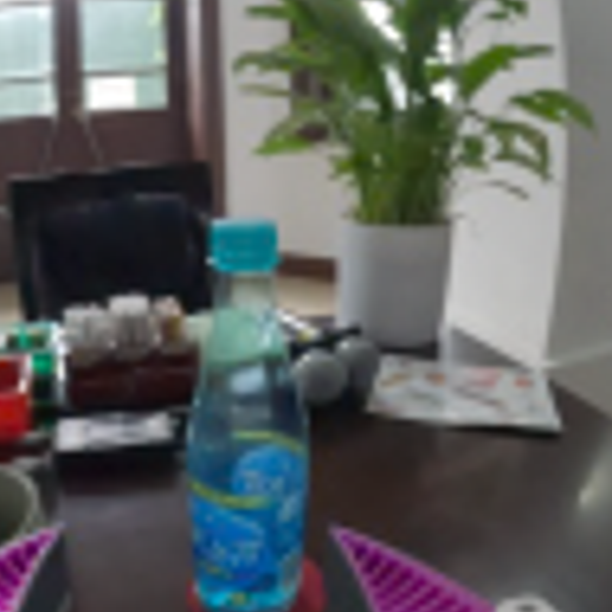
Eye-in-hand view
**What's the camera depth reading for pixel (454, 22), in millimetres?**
Approx. 663 millimetres.

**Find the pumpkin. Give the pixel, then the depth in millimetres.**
Not visible.

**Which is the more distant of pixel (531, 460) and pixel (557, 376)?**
Pixel (557, 376).

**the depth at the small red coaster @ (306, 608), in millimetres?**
Approx. 309 millimetres.

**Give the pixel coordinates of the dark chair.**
(112, 241)

